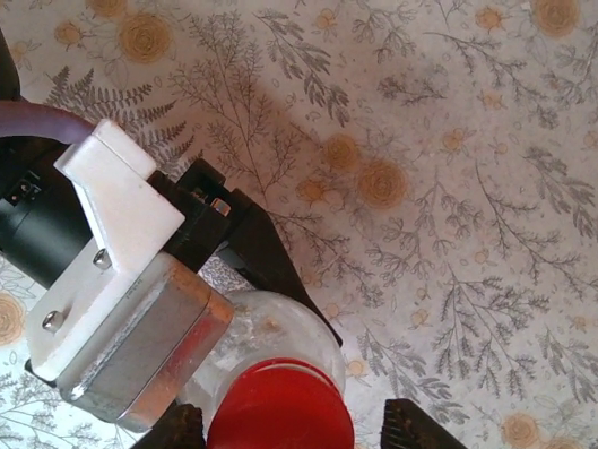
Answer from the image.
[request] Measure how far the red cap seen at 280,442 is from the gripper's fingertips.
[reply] ~1.0 centimetres
